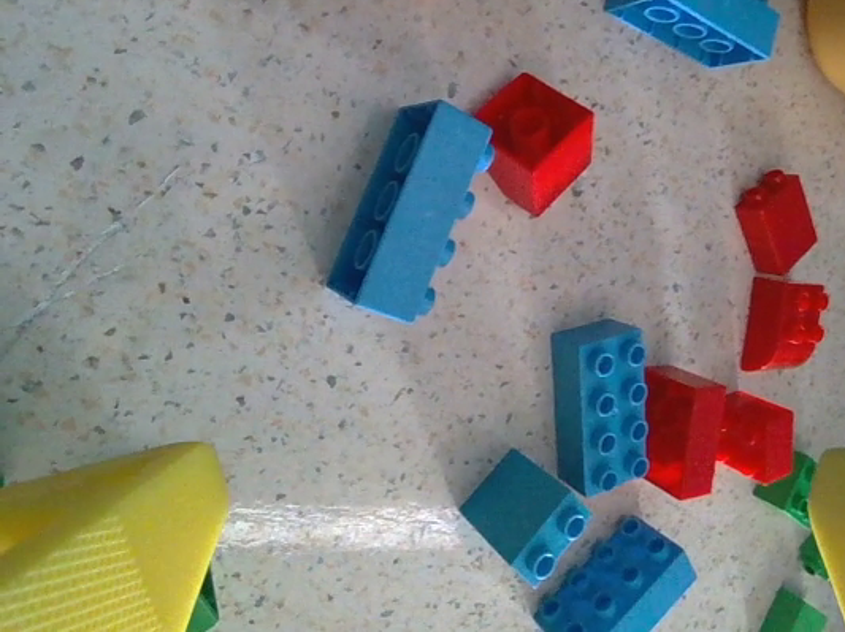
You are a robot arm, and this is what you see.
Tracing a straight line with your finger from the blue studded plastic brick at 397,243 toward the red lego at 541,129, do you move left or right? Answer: right
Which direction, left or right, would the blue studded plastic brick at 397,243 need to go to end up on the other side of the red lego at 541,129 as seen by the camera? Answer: right
